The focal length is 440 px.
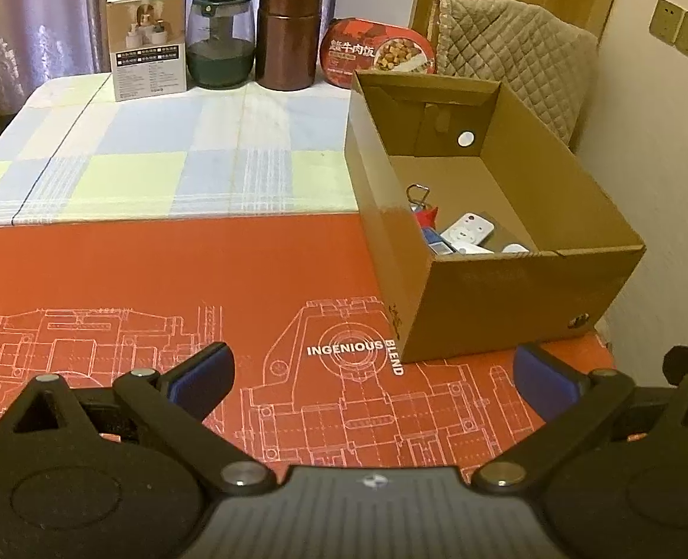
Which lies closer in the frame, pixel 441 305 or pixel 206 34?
pixel 441 305

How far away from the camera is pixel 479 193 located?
56.5 cm

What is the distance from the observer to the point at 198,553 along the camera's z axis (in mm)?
46

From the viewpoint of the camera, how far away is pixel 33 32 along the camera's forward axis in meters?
1.175

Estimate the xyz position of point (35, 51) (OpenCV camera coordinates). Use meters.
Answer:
(-1.231, -0.842, 1.236)

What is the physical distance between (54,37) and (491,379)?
5.905ft

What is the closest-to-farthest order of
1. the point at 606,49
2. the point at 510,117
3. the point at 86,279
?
the point at 86,279, the point at 510,117, the point at 606,49

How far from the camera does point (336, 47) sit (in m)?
0.704

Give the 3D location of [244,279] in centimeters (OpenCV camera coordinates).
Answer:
(-9.8, 0.0, 43.0)

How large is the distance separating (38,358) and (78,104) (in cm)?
50.8

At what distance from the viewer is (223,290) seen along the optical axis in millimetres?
418

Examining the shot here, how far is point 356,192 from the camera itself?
0.525m

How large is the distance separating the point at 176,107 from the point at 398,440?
23.56 inches

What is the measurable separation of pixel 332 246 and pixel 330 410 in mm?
193

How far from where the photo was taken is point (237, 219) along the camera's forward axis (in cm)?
48.8

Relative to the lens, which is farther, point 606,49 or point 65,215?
point 606,49

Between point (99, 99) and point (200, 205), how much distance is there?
377 mm

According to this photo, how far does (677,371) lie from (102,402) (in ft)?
0.723

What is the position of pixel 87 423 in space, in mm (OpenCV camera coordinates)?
(-48, 28, 70)

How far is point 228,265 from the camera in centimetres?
44.1

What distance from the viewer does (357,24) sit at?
0.675 meters

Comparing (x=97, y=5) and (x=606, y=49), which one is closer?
(x=606, y=49)

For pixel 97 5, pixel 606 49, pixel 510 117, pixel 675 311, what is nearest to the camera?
pixel 510 117
